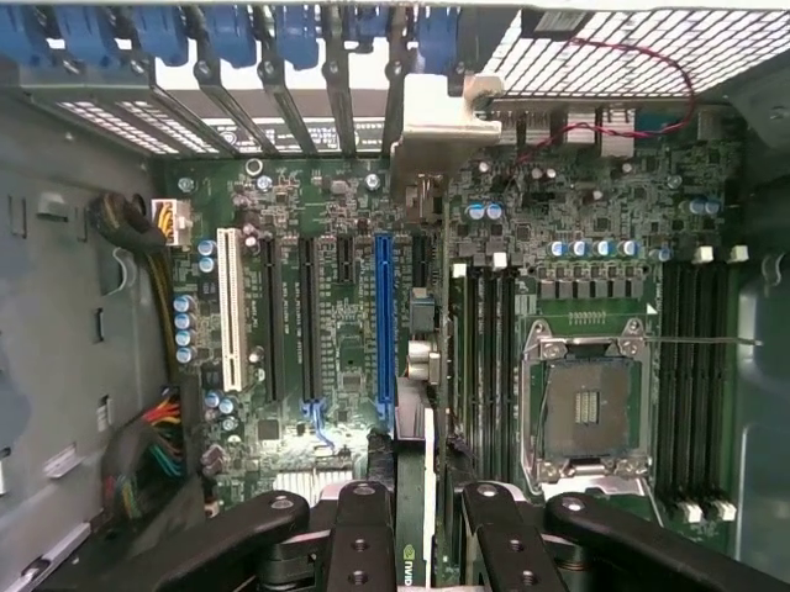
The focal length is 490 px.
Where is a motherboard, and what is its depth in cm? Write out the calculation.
Position in the image: (565, 255)
Edge pixels: (175, 323), (725, 343)
Size in pixels = √((725 − 175)² + (343 − 323)²) = 550 px
Real size ≈ 30.9 cm
Depth = focal length × real size / size in pixels = 490 × 30.9 / 550 = 27.5 cm
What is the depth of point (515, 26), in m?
0.15
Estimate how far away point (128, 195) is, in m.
0.23
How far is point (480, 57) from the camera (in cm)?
16.3
